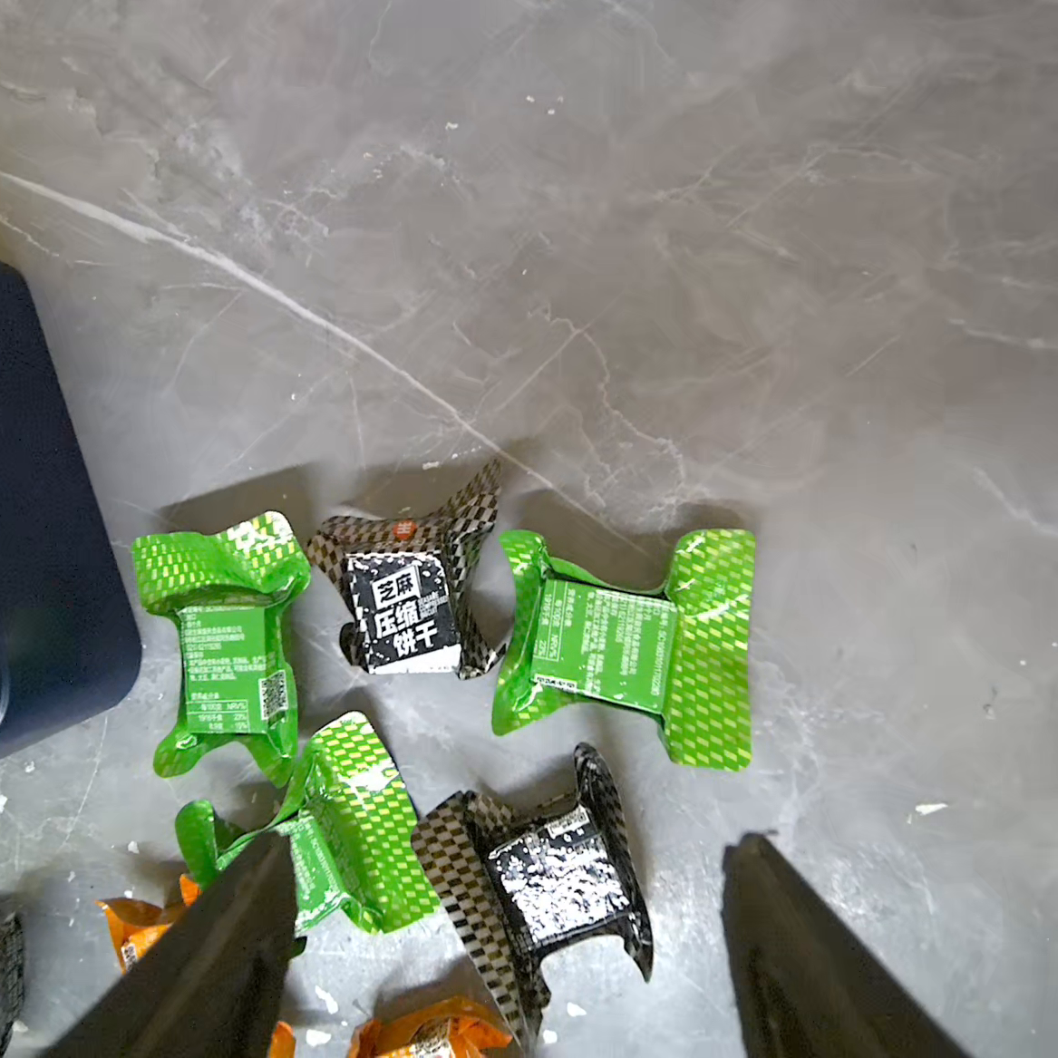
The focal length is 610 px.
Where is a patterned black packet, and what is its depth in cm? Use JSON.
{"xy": [530, 874], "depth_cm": 19.4}
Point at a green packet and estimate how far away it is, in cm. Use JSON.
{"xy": [645, 652], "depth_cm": 18.9}
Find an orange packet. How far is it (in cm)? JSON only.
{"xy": [440, 1022], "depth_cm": 20.7}
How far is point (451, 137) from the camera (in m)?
0.223
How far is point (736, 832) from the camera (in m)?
0.199
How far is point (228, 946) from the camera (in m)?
0.076
